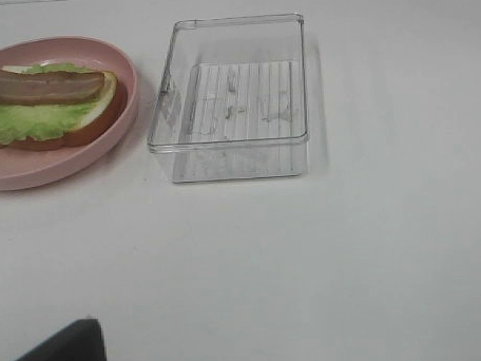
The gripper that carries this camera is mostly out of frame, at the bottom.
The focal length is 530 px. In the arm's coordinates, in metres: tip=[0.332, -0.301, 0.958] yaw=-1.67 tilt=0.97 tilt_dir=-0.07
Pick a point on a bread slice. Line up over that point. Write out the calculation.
Bread slice: at (101, 117)
Spot straight below the gripper: below the picture
Gap right in the picture ~ -0.187 m
Gap up in the picture ~ 0.309 m
Picture right, in the arm's axes = (cos(yaw), sin(yaw)) = (cos(-1.67), sin(-1.67)) = (-0.099, -0.995)
Picture up, in the arm's axes = (-sin(yaw), cos(yaw)) = (0.995, -0.099)
Move = gap right * picture right + gap up * picture up = -0.187 * (-0.099, -0.995) + 0.309 * (0.995, -0.099) = (0.326, 0.155) m
Goal = tip + move = (0.332, -0.301) + (0.326, 0.155) = (0.658, -0.146) m
Distance to move = sqrt(0.326**2 + 0.155**2) = 0.361 m
Lined up already (within 0.02 m)? 0.361 >= 0.02, so no
